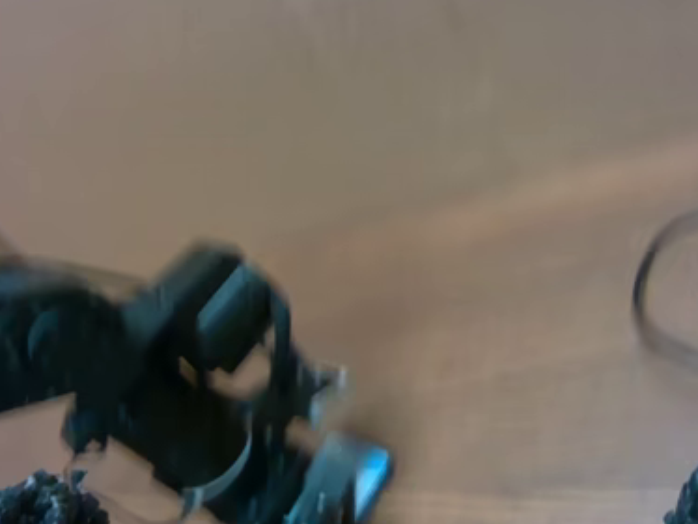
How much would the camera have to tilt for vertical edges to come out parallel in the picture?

32°.

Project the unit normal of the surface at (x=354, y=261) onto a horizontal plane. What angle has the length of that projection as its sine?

0°.

